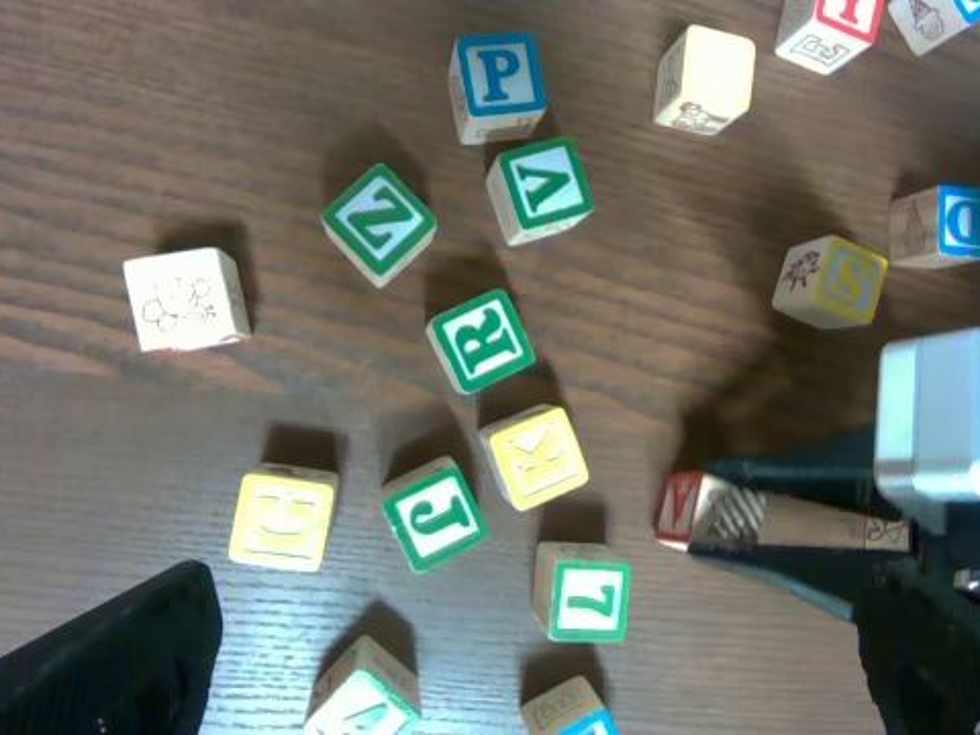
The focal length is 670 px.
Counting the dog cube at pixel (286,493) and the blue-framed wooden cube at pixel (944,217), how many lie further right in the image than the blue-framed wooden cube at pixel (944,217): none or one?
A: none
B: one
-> A
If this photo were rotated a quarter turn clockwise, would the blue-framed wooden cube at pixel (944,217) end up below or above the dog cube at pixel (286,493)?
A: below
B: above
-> A
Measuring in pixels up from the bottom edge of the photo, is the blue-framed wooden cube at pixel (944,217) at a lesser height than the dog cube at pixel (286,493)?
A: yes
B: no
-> B
